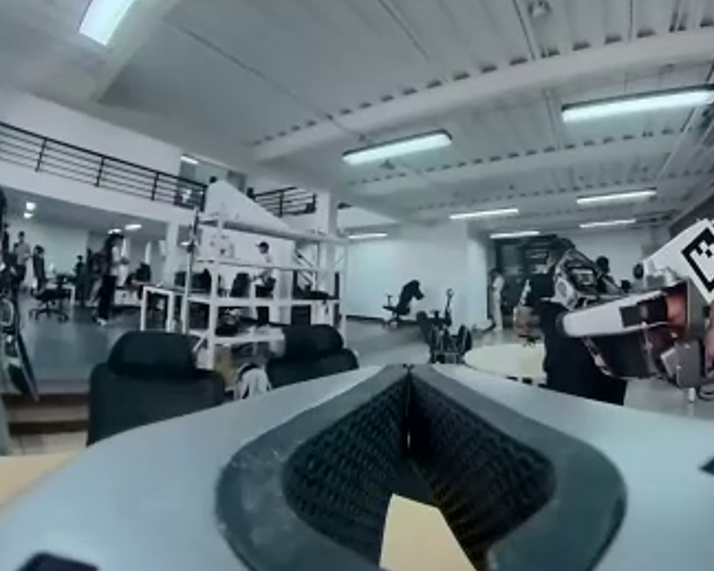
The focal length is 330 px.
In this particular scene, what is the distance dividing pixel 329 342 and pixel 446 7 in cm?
207.2

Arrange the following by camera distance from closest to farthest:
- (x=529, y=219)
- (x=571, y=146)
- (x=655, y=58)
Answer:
(x=655, y=58)
(x=571, y=146)
(x=529, y=219)

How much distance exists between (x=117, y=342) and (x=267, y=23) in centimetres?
202.6

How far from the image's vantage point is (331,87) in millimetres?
2506

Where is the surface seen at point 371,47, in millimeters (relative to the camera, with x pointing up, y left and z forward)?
(1661, -64, 1956)

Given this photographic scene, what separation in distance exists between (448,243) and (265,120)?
322.5 centimetres

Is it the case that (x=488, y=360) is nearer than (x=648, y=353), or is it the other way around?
(x=648, y=353)

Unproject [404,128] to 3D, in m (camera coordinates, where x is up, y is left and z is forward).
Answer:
(1.600, -0.470, 3.134)

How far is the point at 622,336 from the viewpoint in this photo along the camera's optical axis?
27.5 centimetres

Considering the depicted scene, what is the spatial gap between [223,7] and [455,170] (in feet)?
11.377

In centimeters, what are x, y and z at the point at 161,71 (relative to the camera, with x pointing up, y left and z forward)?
(168.3, 171.3, 225.7)

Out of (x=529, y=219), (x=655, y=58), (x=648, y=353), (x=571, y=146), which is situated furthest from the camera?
(x=529, y=219)

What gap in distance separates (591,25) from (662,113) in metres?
1.773

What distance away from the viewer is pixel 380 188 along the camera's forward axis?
470.6 cm

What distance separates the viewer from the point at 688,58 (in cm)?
124.0

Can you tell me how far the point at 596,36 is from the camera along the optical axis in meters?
1.488

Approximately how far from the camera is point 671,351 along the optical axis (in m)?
0.246

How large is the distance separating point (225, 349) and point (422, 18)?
3.313 meters

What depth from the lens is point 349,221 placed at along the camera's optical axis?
5249mm

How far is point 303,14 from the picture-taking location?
1.653 metres

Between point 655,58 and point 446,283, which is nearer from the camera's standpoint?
point 655,58

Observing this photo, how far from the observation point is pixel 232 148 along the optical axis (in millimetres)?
3774

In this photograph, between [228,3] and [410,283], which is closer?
[228,3]
